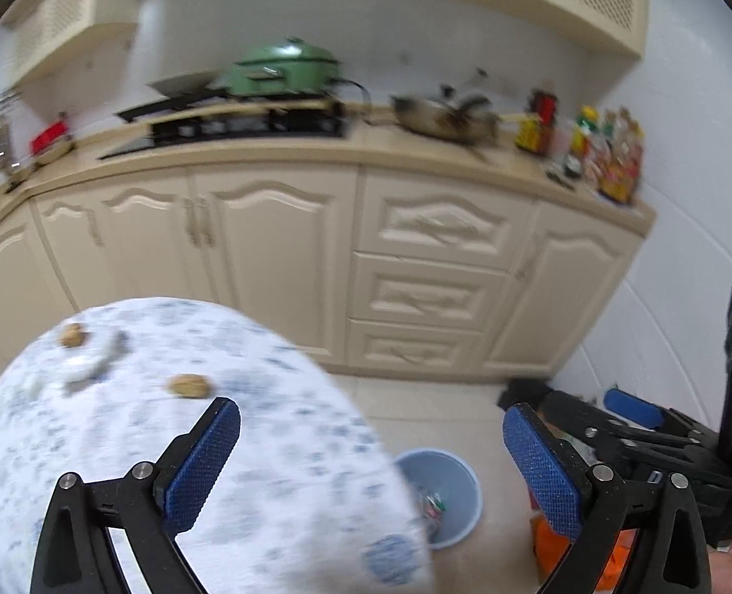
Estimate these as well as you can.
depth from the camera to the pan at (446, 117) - 0.705 m
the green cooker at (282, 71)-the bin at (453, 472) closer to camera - The green cooker
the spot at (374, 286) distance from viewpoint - 0.863 m
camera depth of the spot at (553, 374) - 1.100 m
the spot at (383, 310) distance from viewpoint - 0.919 m
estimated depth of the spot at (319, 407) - 0.268 m
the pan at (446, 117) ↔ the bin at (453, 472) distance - 0.901 m
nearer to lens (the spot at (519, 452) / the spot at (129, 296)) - The spot at (519, 452)
